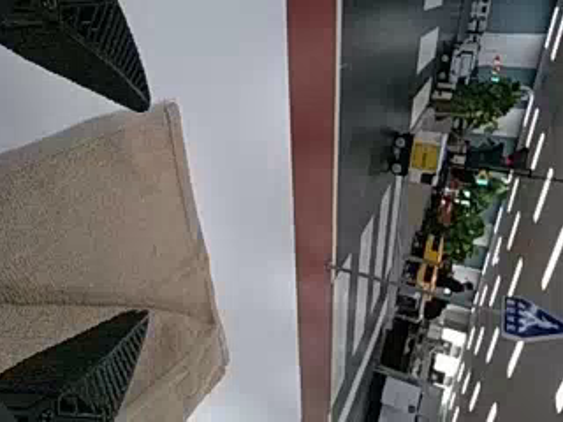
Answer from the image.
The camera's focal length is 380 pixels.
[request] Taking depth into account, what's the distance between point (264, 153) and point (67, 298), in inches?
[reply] Around 11.3 in.
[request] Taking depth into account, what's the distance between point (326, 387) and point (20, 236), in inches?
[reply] Around 201.1 in.
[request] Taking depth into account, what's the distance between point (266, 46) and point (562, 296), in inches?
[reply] Around 249.7 in.
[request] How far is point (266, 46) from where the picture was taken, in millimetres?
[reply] About 440 mm from the camera.
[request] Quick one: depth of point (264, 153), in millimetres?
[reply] Roughly 488 mm from the viewpoint.
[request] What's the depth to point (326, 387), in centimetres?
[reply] Roughly 477.6 cm.
